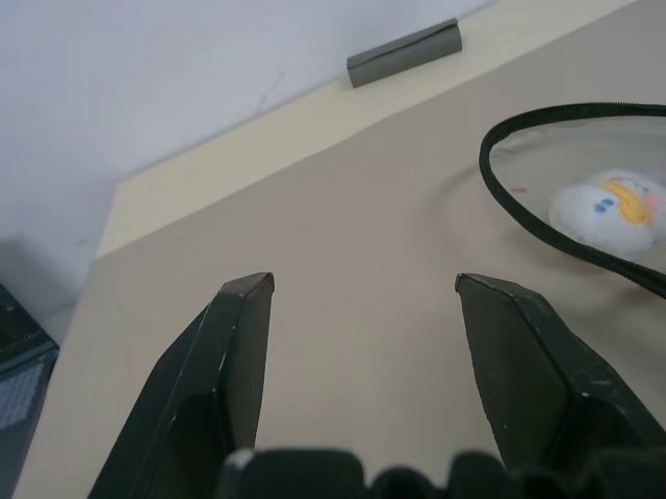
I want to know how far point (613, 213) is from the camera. approximately 0.217 m
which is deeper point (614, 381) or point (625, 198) point (625, 198)
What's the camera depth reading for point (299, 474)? approximately 0.053 m
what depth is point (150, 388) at approximately 0.061 m
